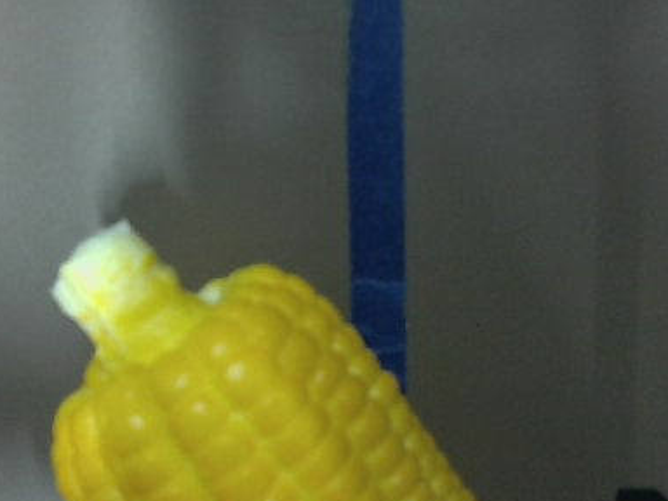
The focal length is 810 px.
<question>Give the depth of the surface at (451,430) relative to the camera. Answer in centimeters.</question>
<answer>Approx. 15.7 centimetres</answer>
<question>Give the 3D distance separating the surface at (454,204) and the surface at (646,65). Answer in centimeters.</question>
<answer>Approx. 4.2 centimetres</answer>
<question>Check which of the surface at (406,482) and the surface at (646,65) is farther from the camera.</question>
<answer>The surface at (646,65)</answer>
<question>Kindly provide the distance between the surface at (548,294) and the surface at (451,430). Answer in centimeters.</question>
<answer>Approx. 3.2 centimetres</answer>
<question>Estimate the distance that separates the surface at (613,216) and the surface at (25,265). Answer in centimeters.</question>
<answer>Approx. 10.9 centimetres</answer>
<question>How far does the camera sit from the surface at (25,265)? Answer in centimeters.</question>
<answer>Approx. 14.7 centimetres</answer>
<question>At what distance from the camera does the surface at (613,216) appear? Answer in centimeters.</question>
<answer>Approx. 15.1 centimetres</answer>
